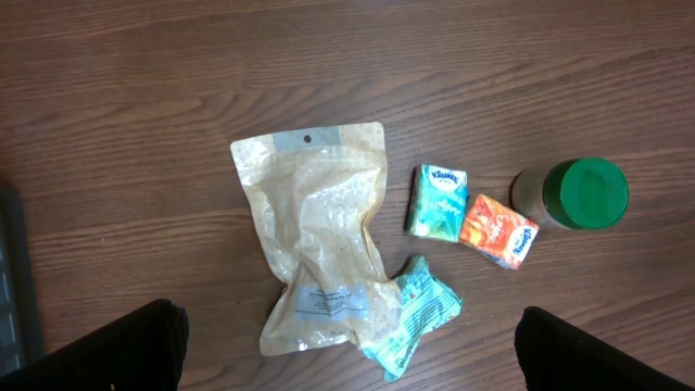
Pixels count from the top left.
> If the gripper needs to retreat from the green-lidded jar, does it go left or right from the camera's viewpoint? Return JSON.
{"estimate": "left"}
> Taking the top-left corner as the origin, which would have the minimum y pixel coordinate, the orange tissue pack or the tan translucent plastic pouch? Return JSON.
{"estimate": "the tan translucent plastic pouch"}
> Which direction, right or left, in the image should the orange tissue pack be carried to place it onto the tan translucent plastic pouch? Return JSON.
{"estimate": "left"}
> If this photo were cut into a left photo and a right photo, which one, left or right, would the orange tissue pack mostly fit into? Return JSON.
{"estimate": "right"}
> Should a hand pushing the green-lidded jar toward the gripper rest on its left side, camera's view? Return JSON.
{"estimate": "no"}
